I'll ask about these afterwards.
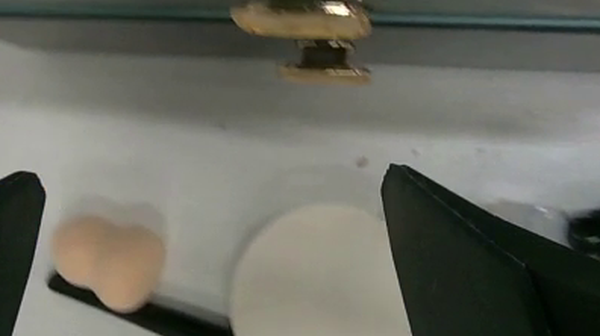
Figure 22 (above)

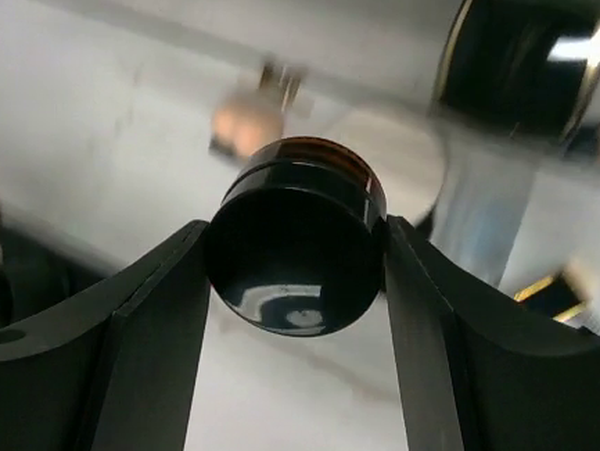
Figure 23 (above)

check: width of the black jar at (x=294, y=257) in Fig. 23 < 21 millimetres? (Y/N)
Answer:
N
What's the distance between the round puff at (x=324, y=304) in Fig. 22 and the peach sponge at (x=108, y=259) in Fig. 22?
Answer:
The estimated distance from the peach sponge at (x=108, y=259) in Fig. 22 to the round puff at (x=324, y=304) in Fig. 22 is 99 millimetres.
